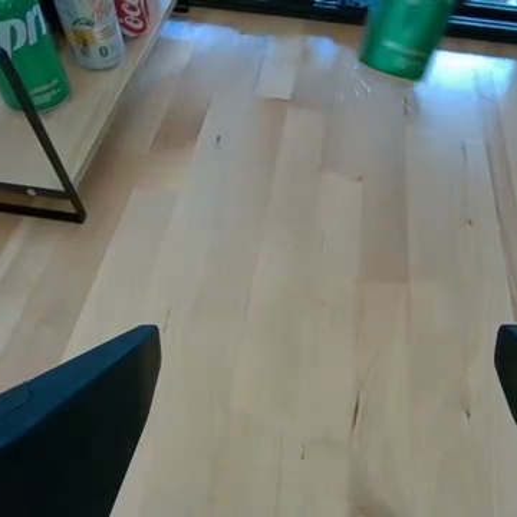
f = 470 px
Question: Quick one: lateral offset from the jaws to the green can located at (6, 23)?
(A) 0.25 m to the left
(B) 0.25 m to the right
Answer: A

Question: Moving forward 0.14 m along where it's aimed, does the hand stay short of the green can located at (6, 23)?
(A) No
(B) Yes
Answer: B

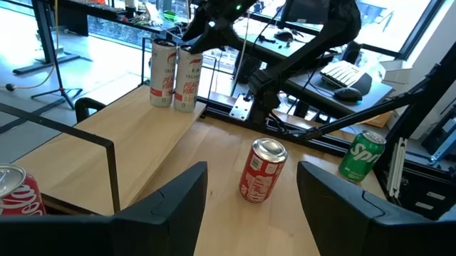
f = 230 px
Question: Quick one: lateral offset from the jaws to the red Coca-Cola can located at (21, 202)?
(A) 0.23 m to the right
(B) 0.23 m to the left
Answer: B

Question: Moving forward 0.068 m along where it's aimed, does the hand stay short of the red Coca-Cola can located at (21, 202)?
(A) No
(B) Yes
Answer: B

